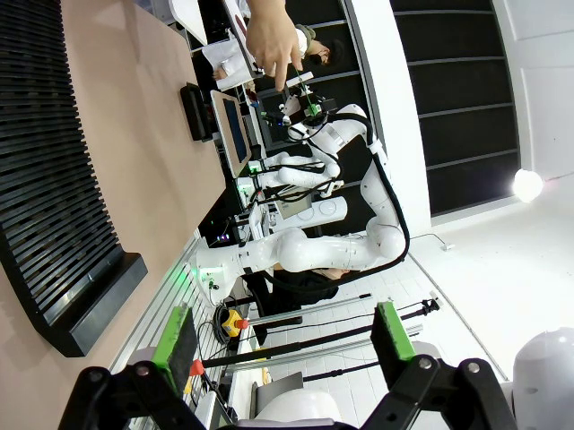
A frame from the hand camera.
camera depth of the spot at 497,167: 16.7 feet
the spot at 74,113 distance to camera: 1.1 feet
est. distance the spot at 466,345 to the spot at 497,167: 12.6 feet
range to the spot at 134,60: 1.9 feet
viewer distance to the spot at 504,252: 12.9 feet
